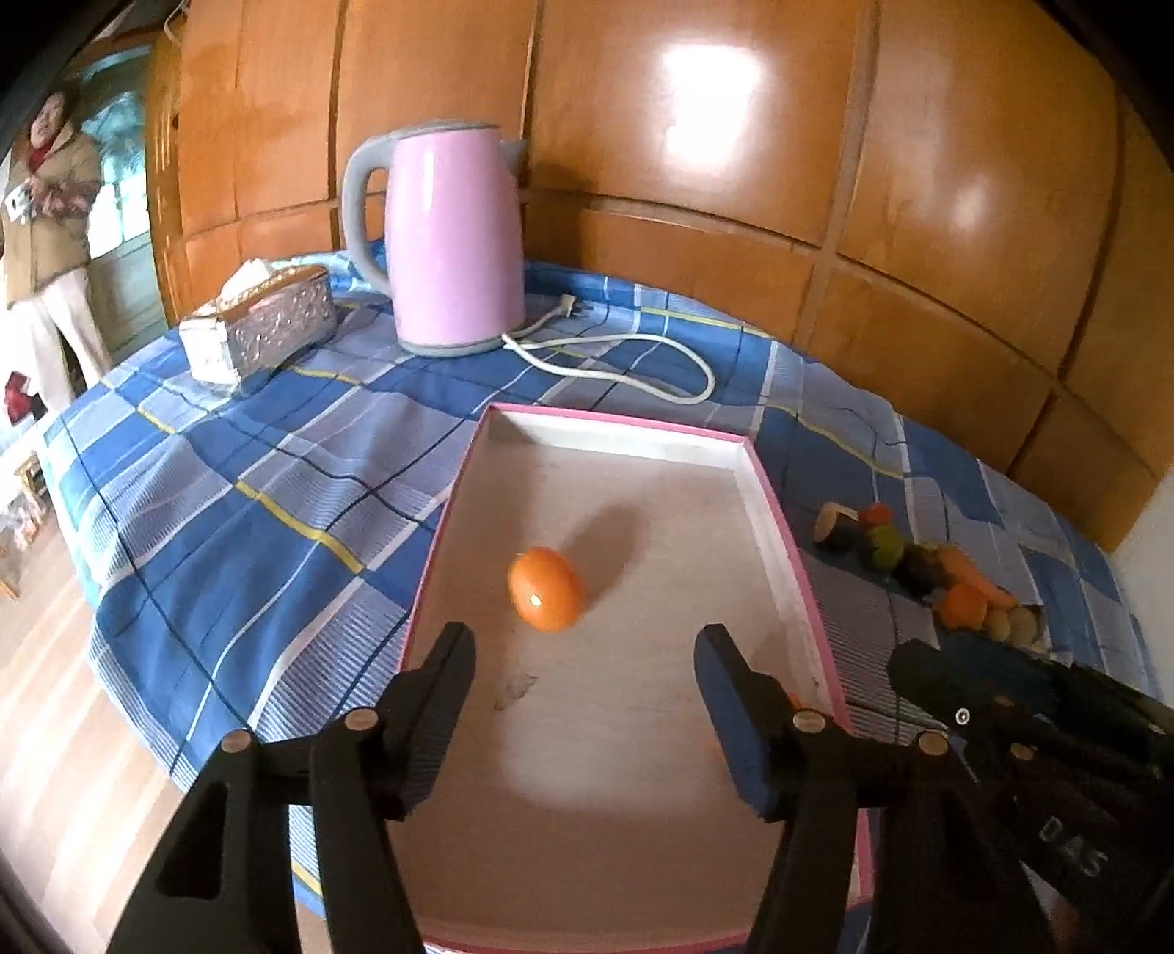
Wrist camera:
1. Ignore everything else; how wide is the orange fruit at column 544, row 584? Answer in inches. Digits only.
1.2
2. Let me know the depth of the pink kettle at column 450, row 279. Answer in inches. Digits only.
14.7
